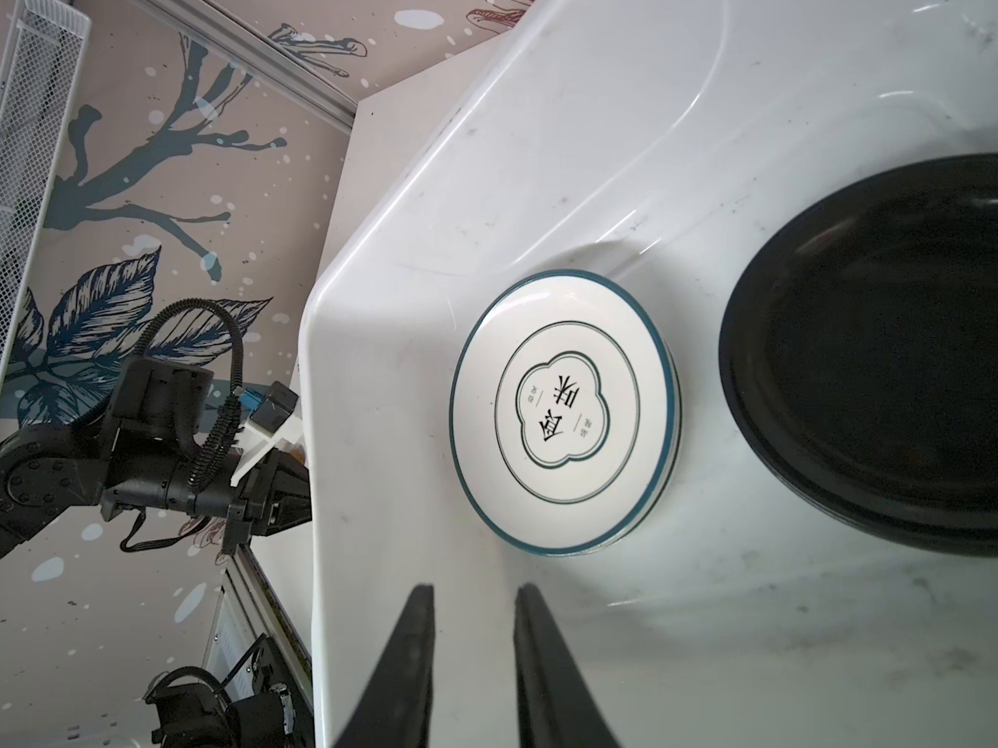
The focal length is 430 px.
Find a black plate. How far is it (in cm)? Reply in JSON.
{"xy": [905, 320], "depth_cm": 19.1}
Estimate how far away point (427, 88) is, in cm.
54.8
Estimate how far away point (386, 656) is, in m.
0.072
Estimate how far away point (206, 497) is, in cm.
38.2
